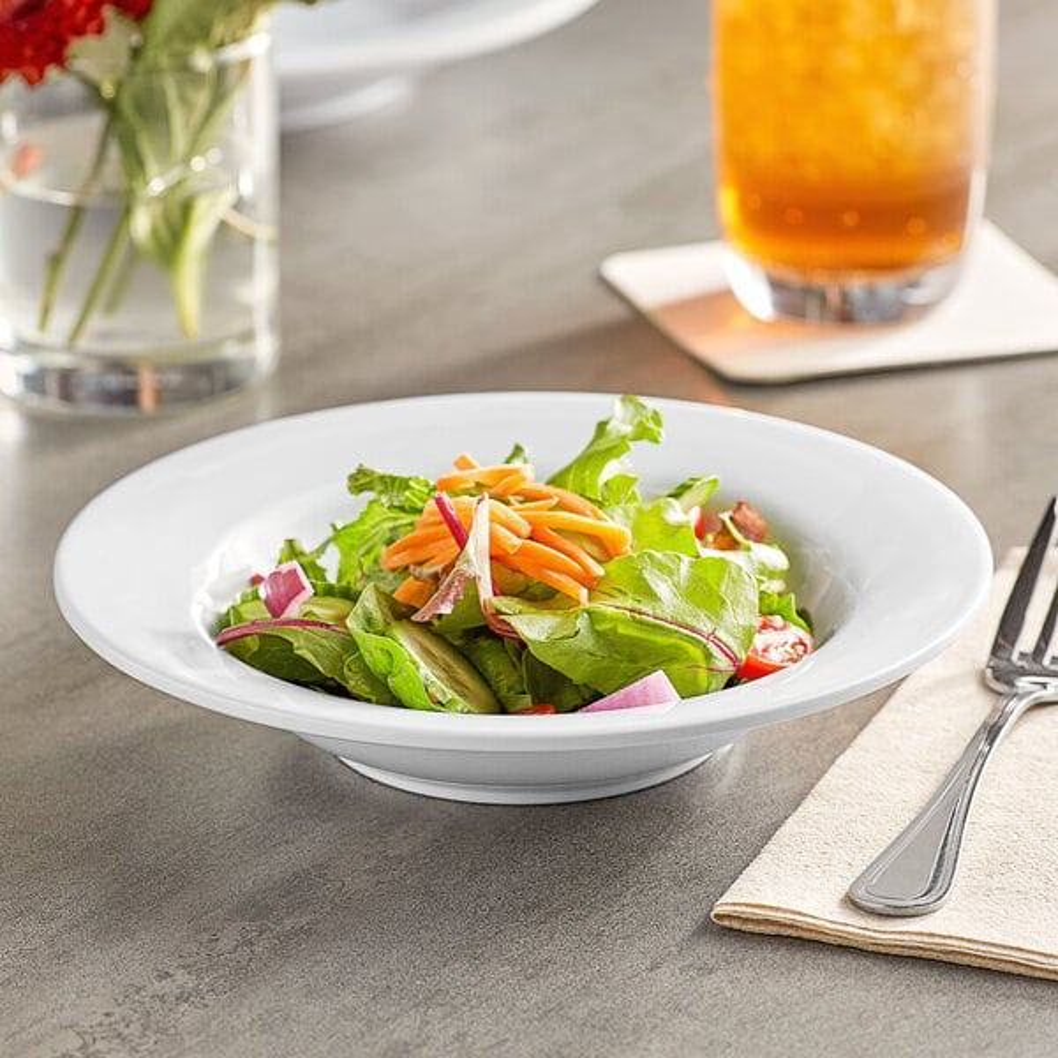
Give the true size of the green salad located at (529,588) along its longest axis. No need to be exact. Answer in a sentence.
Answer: The estimated length of the green salad located at (529,588) is 14 cm.
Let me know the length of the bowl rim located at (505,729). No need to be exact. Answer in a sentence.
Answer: The estimated length of the bowl rim located at (505,729) is 21 cm.
